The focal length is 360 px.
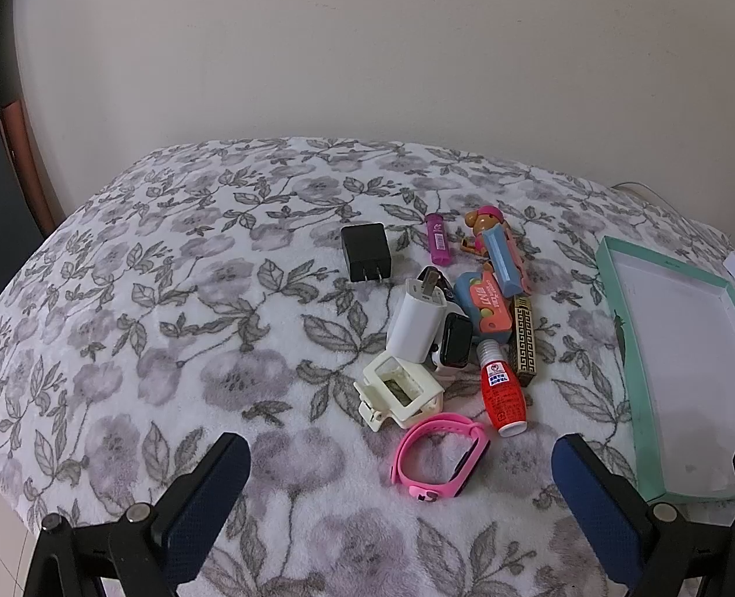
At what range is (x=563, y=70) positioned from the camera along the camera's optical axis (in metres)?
0.432

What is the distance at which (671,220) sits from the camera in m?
0.449

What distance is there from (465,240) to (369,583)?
0.317 meters

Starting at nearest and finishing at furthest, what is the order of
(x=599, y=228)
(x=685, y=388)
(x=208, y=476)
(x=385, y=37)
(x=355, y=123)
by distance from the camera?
(x=208, y=476), (x=685, y=388), (x=599, y=228), (x=385, y=37), (x=355, y=123)

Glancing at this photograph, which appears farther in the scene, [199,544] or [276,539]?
[276,539]

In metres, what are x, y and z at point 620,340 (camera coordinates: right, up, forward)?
(0.230, -0.033, 0.266)

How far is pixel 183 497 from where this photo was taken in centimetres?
7.0

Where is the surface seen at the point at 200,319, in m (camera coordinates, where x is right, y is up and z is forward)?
(-0.155, -0.016, 0.304)

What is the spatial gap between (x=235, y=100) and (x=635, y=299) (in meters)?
0.762

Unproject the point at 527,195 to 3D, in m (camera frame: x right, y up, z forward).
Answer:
(0.222, 0.151, 0.455)

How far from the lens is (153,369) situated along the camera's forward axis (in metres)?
0.266

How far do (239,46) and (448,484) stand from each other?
764 mm

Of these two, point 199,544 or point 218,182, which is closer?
point 199,544

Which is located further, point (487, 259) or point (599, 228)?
point (599, 228)

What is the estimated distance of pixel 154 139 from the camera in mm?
712

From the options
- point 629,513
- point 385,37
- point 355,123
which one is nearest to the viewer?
point 629,513

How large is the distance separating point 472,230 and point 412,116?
0.307m

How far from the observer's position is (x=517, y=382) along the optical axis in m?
0.230

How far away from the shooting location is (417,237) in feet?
1.233

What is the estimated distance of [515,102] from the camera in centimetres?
49.9

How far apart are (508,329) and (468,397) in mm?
63

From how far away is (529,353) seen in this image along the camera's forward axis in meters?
0.246

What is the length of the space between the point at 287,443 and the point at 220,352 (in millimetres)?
103
